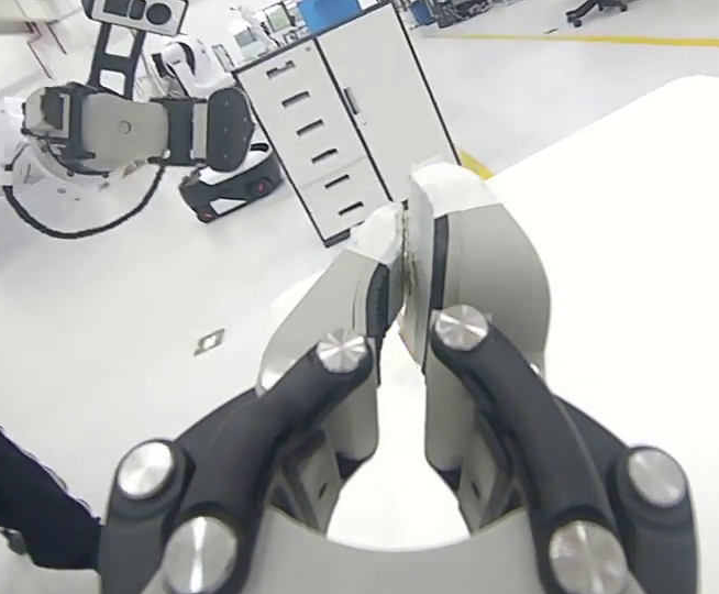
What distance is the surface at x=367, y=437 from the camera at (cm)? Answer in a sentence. The scene depth at the surface at x=367, y=437 is 9.6 centimeters.
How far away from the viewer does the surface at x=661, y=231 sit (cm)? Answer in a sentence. Looking through the camera, the surface at x=661, y=231 is about 40.1 centimeters away.
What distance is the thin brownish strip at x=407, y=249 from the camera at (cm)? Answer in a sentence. From where the picture was taken, the thin brownish strip at x=407, y=249 is about 11.3 centimeters away.
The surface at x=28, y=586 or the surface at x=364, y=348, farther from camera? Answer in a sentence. When the surface at x=28, y=586 and the surface at x=364, y=348 are compared by camera distance, the farther is the surface at x=28, y=586.
